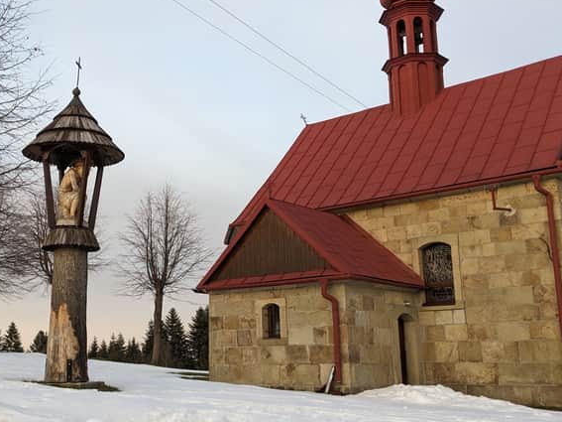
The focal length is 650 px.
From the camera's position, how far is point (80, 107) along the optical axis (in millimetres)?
11253

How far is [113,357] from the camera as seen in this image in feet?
131

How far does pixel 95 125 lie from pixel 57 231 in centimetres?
203

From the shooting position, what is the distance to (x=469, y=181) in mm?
16081

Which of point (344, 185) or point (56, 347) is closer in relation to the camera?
point (56, 347)

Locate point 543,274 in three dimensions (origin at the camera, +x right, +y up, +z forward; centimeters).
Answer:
(578, -140, 1513)

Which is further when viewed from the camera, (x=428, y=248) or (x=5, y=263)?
(x=5, y=263)

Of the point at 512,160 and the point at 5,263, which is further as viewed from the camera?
the point at 5,263

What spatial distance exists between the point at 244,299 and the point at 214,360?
174 centimetres

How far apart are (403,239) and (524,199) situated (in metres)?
3.09

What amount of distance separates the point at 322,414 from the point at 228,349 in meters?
7.40

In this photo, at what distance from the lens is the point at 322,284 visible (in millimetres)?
14415

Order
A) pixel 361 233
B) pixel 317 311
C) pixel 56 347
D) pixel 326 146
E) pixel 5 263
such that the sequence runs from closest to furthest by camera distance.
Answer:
pixel 56 347
pixel 317 311
pixel 361 233
pixel 326 146
pixel 5 263

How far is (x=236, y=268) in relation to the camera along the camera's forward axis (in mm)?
16140

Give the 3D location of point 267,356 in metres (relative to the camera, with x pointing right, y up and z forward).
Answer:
(-0.33, -3.35, 15.20)

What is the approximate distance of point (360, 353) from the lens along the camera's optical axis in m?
14.4

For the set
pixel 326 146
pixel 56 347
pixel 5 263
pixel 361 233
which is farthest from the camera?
pixel 5 263

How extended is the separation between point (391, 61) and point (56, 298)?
14437 mm

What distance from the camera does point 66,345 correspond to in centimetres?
1010

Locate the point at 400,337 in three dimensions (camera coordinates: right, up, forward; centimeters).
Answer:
(290, -306, 1636)

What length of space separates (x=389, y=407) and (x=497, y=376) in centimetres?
512

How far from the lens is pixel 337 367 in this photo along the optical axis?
1407 centimetres

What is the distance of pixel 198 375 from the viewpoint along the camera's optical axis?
2042cm
